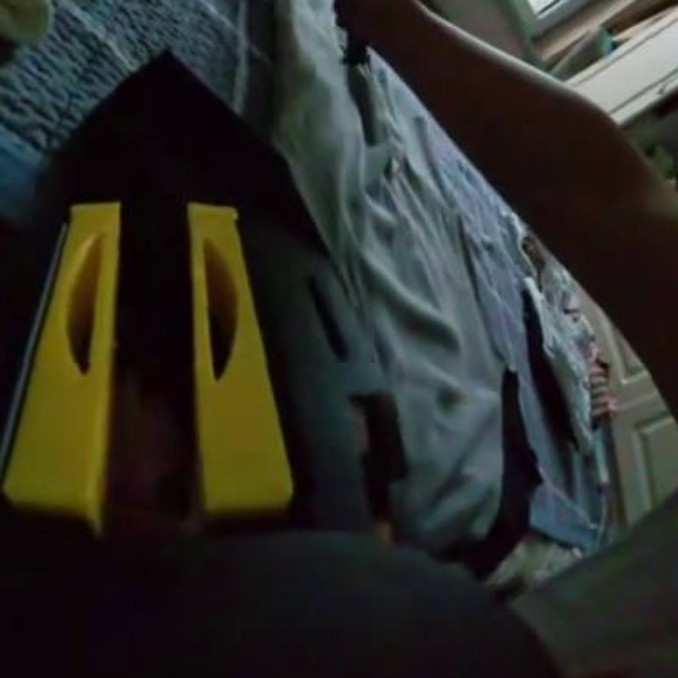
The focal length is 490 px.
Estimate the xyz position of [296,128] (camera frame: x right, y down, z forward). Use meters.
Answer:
(-0.031, -0.188, 0.425)

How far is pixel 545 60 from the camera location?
2.549 m

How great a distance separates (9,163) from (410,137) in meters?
0.771

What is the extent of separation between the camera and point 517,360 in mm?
1078

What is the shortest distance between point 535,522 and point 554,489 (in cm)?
26.5

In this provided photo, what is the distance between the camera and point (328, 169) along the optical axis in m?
0.453

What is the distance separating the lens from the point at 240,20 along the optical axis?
1.384ft

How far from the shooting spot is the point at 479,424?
0.621m

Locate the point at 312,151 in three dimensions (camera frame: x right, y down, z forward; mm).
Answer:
(-18, -169, 435)

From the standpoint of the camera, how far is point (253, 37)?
43.1 centimetres

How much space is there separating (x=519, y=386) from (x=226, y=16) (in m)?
0.870

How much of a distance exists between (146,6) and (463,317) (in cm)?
58.2

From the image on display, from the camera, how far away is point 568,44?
2482mm

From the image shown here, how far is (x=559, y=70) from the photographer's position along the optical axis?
247.5 centimetres

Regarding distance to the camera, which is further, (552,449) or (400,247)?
(552,449)

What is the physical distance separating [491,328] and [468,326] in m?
0.193

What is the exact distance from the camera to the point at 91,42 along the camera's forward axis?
23.2cm

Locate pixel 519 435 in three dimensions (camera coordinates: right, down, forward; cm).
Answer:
(31.7, 17.3, 87.4)

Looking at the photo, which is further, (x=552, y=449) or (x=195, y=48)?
(x=552, y=449)

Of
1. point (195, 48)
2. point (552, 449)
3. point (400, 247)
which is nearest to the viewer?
point (195, 48)

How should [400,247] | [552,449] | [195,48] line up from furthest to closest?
[552,449], [400,247], [195,48]

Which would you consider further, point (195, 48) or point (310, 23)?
point (310, 23)

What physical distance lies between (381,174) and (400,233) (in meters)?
0.080
